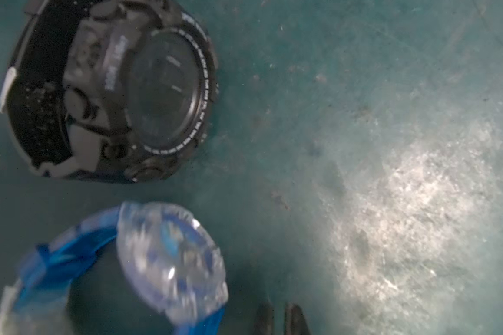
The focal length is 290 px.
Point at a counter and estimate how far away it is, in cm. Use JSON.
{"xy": [454, 64], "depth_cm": 11.8}
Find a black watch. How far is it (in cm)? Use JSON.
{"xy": [120, 72], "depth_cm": 7.4}
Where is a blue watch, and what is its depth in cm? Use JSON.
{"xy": [111, 311], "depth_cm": 11.4}
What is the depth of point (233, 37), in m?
0.120
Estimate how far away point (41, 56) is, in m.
0.105
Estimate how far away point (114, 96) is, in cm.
7.5
